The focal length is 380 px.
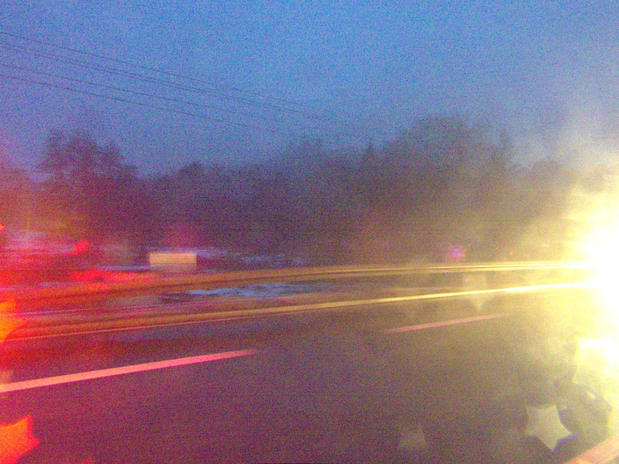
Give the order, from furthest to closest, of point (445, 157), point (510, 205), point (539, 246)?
point (445, 157), point (510, 205), point (539, 246)

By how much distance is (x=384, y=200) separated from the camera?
6500 centimetres

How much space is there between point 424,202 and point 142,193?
5577cm

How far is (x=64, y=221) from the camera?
69.5 metres

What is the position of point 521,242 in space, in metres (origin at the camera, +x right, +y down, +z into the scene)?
(19.32, 0.89, 35.45)

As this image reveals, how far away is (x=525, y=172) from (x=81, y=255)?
249 feet

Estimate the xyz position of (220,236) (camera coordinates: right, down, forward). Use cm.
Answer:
(-1807, 84, 7659)

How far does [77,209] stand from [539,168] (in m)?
79.7

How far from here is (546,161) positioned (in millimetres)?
27173

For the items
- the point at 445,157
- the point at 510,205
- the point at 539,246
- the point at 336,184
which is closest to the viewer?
the point at 539,246

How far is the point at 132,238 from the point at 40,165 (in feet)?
72.9

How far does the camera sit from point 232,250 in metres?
77.1

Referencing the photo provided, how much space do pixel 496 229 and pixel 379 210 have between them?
28674mm

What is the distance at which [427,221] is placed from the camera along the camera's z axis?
114 feet

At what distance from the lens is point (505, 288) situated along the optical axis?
491 inches

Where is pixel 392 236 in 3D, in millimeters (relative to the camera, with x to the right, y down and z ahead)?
(6680, 377, 30808)

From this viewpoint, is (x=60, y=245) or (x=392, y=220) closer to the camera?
(x=392, y=220)

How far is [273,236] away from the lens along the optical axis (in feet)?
237

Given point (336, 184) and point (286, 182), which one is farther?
point (286, 182)

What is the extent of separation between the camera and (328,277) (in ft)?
31.1

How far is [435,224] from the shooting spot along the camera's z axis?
3100 centimetres

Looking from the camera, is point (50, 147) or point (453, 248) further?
point (50, 147)

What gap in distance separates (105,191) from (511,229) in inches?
2817
